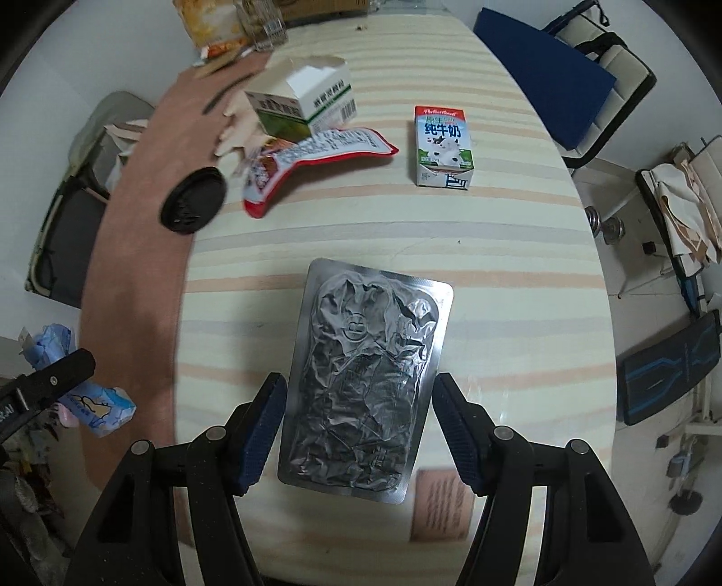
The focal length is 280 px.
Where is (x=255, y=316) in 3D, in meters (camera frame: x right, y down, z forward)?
(-0.089, 0.009, 0.228)

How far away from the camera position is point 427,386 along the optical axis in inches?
5.14

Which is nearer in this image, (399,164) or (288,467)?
(288,467)

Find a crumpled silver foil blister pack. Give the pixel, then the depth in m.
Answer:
(365, 378), 0.129 m

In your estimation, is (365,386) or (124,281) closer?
(365,386)

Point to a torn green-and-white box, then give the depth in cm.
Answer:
[299, 106], 20.1 cm

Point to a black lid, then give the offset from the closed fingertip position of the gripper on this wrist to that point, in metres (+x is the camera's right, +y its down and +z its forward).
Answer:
[194,201], offset (-0.193, -0.159, 0.139)

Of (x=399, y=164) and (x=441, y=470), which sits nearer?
(x=441, y=470)

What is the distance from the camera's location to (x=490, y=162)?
23.3 cm

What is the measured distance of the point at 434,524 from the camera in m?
0.171

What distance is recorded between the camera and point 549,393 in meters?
0.181

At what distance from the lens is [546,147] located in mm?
230

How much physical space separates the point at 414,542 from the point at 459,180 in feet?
1.041

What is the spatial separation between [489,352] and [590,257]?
0.498 ft

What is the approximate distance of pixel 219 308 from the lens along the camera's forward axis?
0.770 feet

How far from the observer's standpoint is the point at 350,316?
133mm

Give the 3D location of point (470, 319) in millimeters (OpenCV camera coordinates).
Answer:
(87, 10, 204)

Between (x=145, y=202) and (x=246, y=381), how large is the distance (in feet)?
1.032

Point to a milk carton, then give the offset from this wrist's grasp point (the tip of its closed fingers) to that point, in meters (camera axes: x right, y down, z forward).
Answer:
(444, 146), offset (0.073, -0.174, 0.073)

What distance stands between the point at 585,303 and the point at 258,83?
37.6cm

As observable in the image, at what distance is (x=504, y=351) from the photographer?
0.641ft

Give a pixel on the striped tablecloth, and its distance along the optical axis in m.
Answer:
(496, 269), 0.210 m

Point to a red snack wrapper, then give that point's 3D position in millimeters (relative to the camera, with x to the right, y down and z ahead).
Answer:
(316, 158), at (-37, -131, 220)
